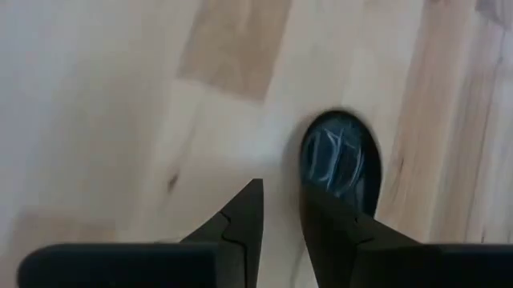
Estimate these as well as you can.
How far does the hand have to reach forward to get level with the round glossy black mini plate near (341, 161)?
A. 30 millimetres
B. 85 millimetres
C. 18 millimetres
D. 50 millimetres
A.
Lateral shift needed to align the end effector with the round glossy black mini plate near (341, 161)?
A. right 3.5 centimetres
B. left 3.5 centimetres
A.
